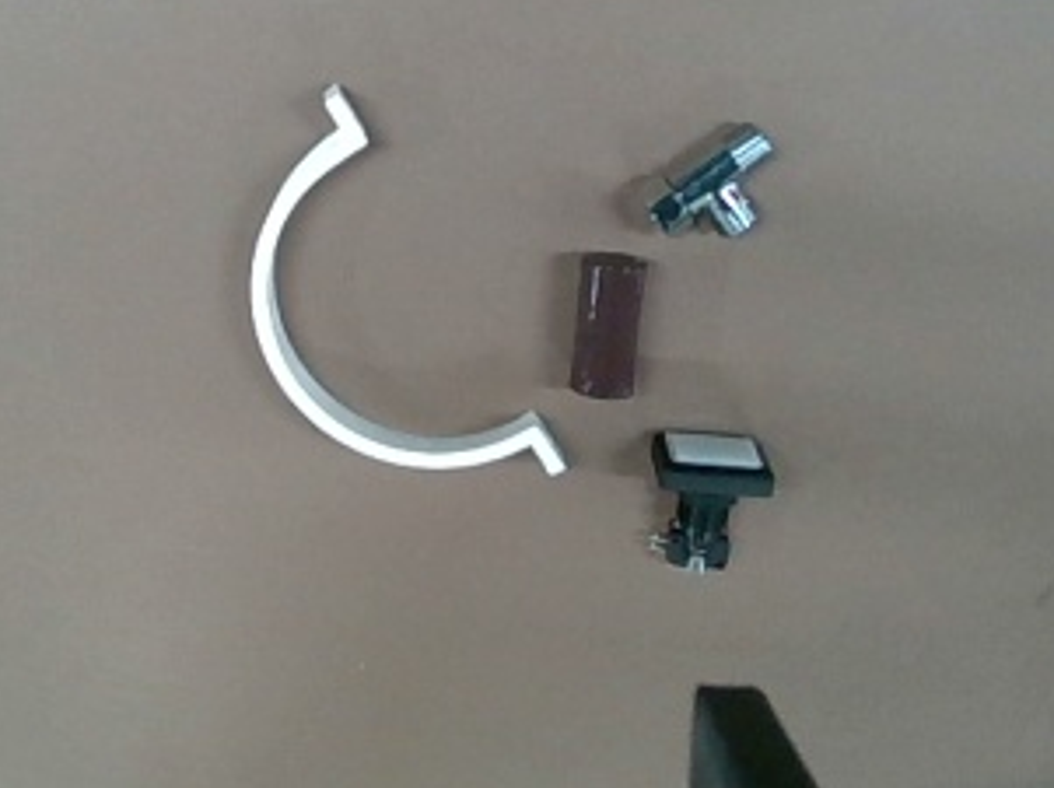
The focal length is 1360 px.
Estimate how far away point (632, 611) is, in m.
0.649
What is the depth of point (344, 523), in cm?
64.6
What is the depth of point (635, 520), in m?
0.639
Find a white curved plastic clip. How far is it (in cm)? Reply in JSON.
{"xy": [376, 443], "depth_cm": 61.4}
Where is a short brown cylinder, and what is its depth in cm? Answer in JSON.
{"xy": [611, 302], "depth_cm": 59.2}
